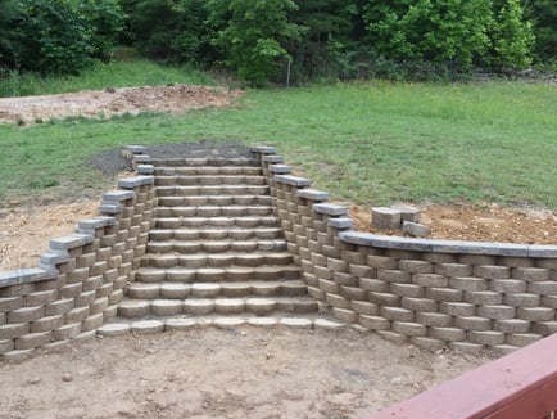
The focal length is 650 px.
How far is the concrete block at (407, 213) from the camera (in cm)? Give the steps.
Edges: (391, 208), (419, 209)
True span ≈ 29.7 cm
Apparent span = sqrt((419 - 391)^2 + (209 - 208)^2) = 28 px
Distance = focal length * true span / apparent span = 650 * 29.7 / 28 = 689.5 cm
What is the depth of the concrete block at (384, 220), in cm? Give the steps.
Edges: (371, 219), (402, 219)
True span ≈ 32.3 cm
Apparent span = 402 - 371 = 31 px
Distance = focal length * true span / apparent span = 650 * 32.3 / 31 = 677.3 cm
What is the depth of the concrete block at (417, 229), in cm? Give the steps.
Edges: (401, 227), (430, 232)
True span ≈ 29.2 cm
Apparent span = sqrt((430 - 401)^2 + (232 - 227)^2) = 29 px
Distance = focal length * true span / apparent span = 650 * 29.2 / 29 = 654.5 cm
